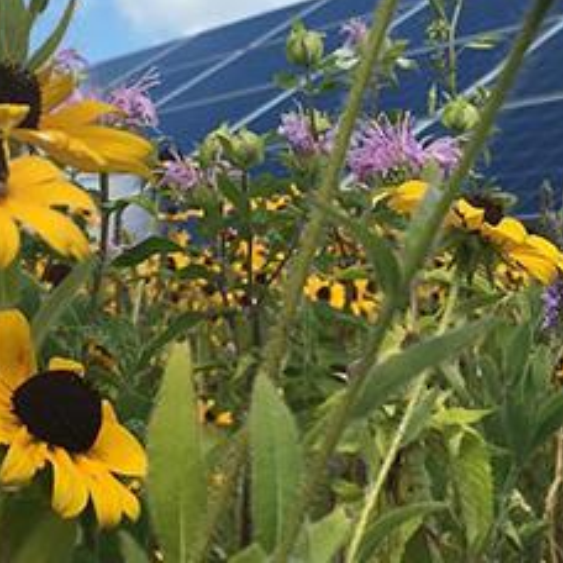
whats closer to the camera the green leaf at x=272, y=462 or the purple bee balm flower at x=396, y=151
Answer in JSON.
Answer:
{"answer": "green leaf"}
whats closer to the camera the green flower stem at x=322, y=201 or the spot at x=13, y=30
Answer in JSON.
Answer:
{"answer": "green flower stem at x=322, y=201"}
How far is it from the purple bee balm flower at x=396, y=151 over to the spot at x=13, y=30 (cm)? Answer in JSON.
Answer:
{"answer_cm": 37.8}
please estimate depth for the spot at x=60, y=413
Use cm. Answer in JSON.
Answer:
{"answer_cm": 56.2}
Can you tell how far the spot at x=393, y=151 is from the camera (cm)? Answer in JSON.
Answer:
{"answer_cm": 93.9}
